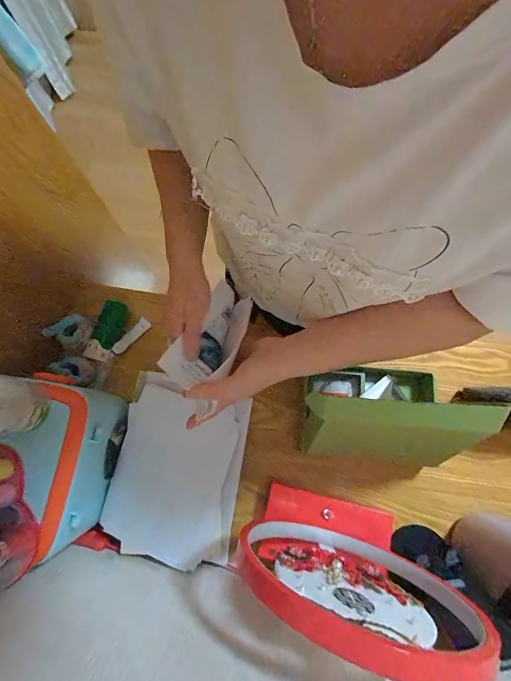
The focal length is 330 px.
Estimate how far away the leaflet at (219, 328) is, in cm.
39.6
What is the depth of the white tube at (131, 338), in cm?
57.3
